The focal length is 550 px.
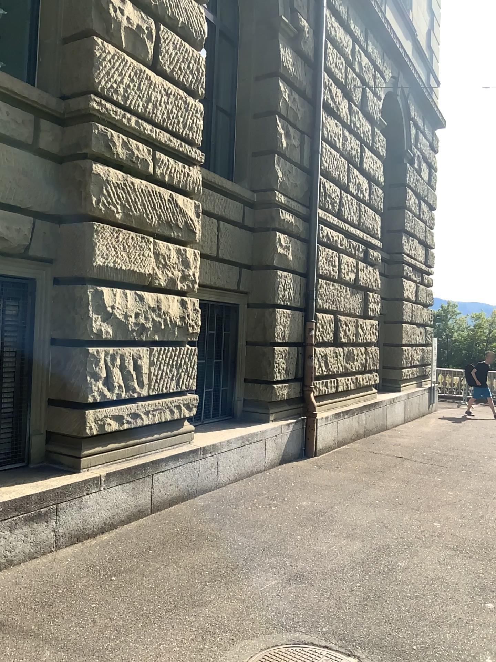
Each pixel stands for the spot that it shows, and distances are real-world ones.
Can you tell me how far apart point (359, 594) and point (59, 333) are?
3.03 meters

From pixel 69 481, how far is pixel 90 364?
93 centimetres

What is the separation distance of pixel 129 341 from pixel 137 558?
1823 mm

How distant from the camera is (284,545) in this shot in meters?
4.42

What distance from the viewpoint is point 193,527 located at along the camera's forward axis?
15.2 feet

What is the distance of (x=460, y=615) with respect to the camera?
3480mm

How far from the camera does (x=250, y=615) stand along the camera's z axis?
3.30 meters

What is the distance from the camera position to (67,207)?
15.2 ft

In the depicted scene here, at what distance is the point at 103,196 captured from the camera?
459 centimetres

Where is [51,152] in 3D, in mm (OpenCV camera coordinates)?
(-1622, -1421, 4586)

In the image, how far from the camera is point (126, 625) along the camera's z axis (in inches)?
121

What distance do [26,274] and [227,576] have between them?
8.95 ft

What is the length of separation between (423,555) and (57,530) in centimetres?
282

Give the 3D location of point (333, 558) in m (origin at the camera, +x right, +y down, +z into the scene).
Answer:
(0.66, 1.80, 4.24)

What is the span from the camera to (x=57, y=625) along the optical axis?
3025 millimetres

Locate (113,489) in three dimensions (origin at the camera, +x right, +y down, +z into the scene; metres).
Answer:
(-1.10, 1.36, 4.55)

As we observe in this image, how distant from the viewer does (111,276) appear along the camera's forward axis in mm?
4676
